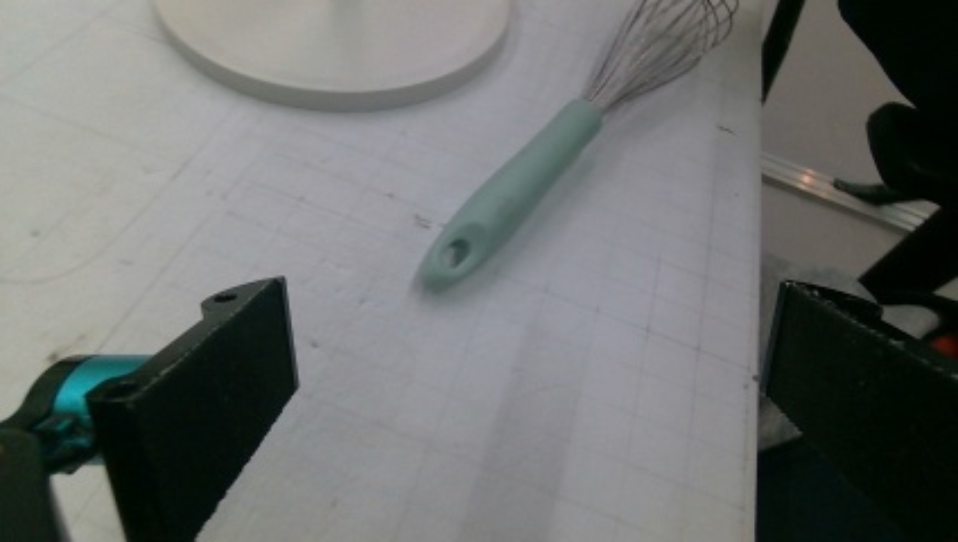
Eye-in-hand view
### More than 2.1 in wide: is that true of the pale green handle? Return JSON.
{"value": false}

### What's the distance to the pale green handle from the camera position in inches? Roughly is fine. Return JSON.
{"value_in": 8}

